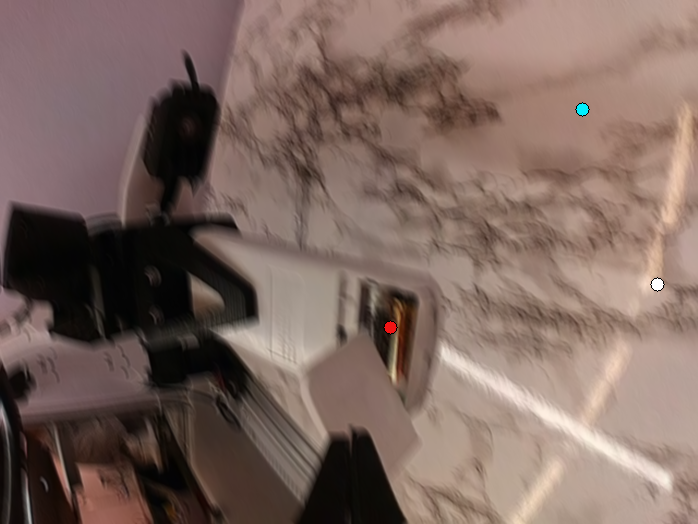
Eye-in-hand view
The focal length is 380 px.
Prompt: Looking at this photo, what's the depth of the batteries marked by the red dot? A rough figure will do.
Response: 12 cm

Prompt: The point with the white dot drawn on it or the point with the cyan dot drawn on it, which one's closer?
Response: the point with the white dot drawn on it

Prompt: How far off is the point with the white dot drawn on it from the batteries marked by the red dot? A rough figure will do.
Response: 17 cm

